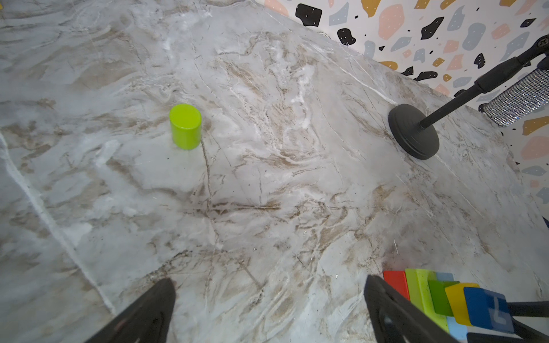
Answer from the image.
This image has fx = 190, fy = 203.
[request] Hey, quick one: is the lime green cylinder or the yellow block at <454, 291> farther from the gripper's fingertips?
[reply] the yellow block
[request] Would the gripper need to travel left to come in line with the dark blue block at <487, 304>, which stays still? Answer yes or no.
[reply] no
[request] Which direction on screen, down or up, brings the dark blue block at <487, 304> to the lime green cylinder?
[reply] up
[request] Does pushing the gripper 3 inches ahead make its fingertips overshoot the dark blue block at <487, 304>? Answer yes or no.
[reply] yes
